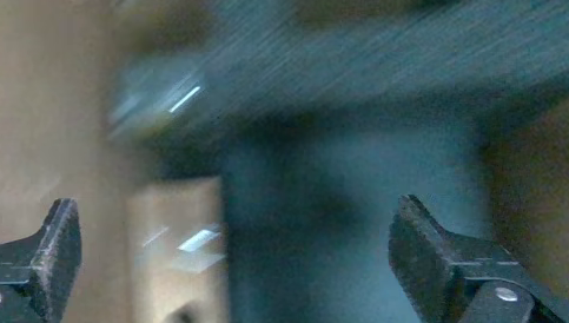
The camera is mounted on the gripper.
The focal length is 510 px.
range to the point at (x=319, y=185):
32 centimeters
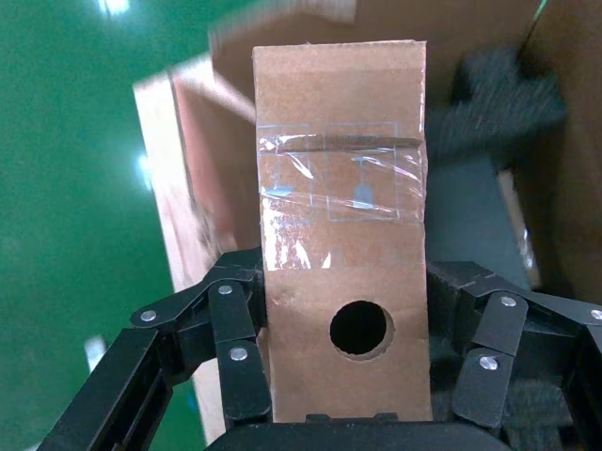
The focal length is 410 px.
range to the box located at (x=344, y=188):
13 centimeters
